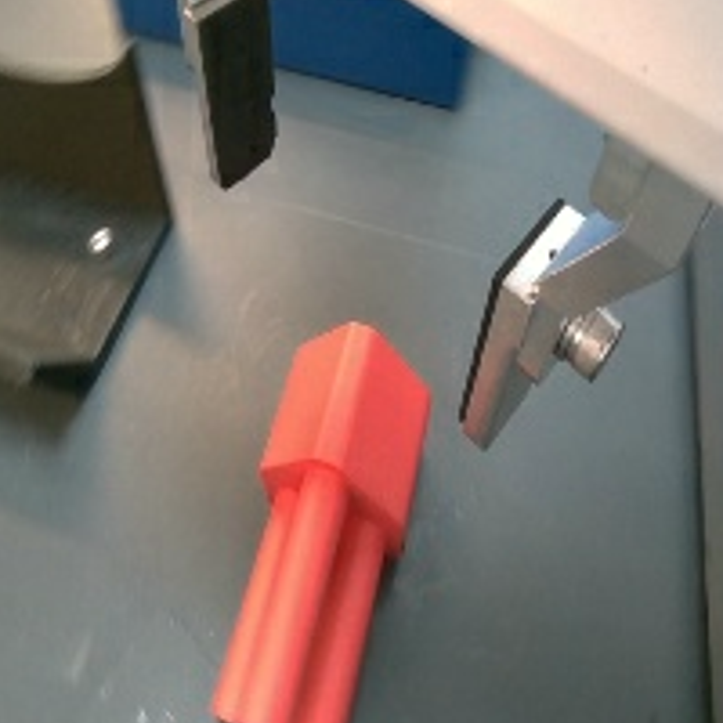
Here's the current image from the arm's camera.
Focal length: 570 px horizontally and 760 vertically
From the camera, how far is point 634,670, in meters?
It's 0.20 meters away.

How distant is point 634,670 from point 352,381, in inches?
About 5 inches, straight-line.

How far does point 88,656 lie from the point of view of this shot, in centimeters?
Maybe 19 centimeters.

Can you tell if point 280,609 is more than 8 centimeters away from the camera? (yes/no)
yes

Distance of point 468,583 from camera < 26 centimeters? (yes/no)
yes

